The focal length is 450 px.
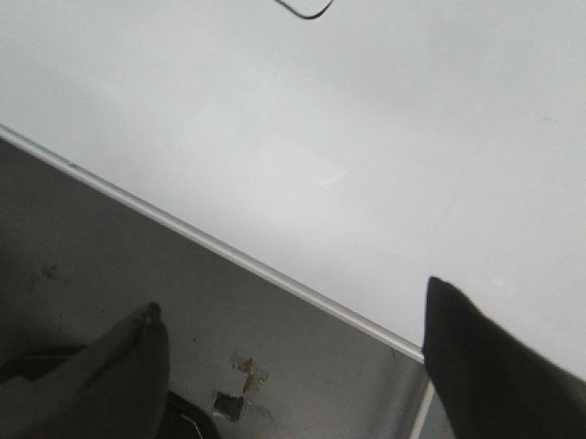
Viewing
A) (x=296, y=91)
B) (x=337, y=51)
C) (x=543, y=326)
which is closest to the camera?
(x=337, y=51)

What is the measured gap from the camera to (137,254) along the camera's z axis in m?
1.175

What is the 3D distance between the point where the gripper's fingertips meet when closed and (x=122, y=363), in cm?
4.6

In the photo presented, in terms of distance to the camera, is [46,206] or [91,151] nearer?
[91,151]

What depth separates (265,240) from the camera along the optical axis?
449 mm

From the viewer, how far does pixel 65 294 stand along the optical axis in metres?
1.127

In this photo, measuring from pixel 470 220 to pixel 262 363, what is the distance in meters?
0.862

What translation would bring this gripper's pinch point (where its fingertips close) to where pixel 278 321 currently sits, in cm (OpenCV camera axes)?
(-3.2, 25.4, 103.1)

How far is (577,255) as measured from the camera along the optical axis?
34.2cm

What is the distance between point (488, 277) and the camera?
380mm

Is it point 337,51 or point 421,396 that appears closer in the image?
point 337,51

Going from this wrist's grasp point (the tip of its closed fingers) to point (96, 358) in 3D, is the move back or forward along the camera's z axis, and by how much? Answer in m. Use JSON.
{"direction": "back", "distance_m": 0.032}

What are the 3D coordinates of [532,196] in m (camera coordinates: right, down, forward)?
(0.176, -0.009, 0.330)

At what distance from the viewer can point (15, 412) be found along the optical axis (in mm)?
68

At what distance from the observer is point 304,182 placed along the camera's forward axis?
396 mm

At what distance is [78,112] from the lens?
445mm

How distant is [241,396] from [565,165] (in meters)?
0.952

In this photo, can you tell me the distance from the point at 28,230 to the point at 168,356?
4.058 feet

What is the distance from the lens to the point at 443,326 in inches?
4.07

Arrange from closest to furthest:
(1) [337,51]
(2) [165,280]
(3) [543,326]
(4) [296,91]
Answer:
1. (1) [337,51]
2. (4) [296,91]
3. (3) [543,326]
4. (2) [165,280]

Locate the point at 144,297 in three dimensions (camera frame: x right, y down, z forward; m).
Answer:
(-0.368, 0.224, 1.141)

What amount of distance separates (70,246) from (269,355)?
1.902 feet

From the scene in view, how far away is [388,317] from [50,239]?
1.017m

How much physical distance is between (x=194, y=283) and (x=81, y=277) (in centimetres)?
28.2

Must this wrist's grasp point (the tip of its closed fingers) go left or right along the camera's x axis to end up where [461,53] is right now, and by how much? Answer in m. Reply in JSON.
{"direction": "right", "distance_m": 0.109}

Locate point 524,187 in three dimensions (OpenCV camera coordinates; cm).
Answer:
(17.0, -1.5, 32.9)

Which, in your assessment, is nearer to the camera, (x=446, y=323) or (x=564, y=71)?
(x=446, y=323)
